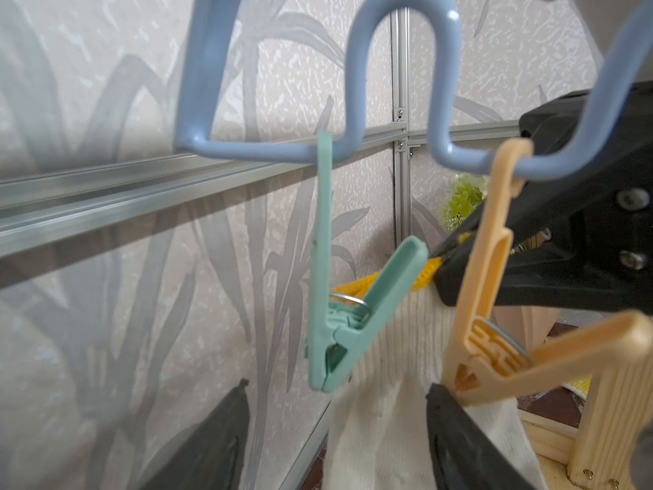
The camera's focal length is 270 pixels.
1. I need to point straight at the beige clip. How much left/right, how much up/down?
right 4.4 centimeters, up 1.9 centimeters
